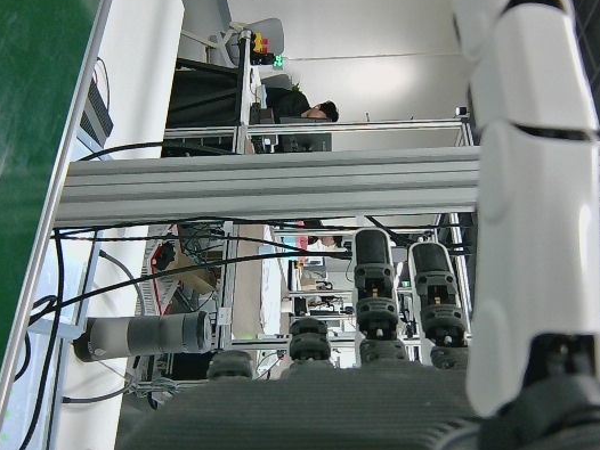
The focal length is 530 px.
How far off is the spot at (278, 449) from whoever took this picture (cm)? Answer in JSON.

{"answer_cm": 8.3}

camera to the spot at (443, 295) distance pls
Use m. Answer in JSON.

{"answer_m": 0.221}

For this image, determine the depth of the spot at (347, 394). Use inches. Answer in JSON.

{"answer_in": 3.8}

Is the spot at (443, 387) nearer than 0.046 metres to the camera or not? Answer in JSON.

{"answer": false}

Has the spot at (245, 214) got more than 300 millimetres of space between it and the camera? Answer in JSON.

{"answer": true}

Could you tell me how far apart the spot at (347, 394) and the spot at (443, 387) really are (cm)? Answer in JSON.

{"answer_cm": 1.8}

